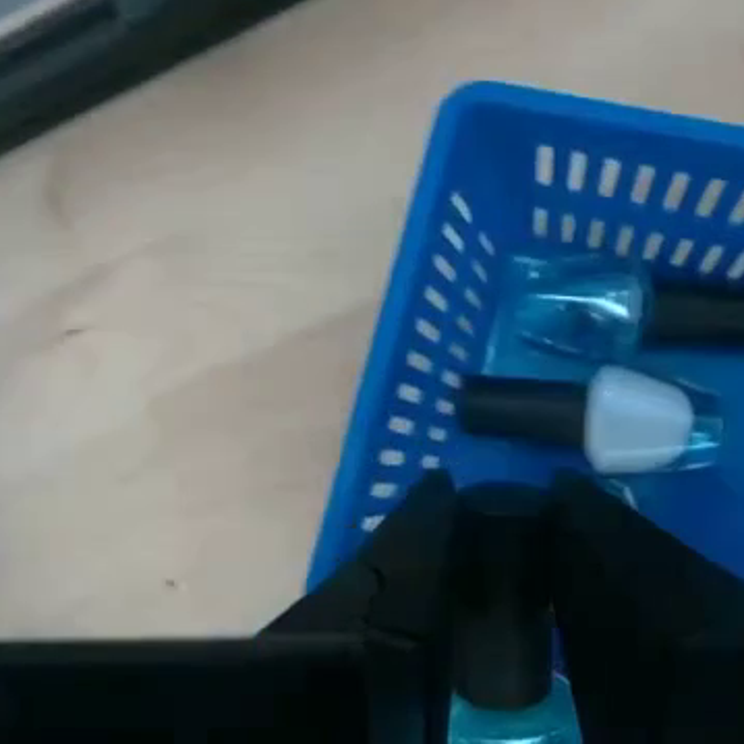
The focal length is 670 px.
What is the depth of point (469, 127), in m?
0.137
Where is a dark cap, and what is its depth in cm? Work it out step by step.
Position in the image: (703, 316)
Edges: (712, 344), (713, 286)
Apparent size = sqrt((713 - 712)**2 + (344 - 286)**2) = 58 px
Actual size ~ 1.4 cm
Depth = focal length * actual size / apparent size = 670 * 1.4 / 58 = 16.2 cm
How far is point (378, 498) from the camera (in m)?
0.140
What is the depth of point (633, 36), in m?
0.189
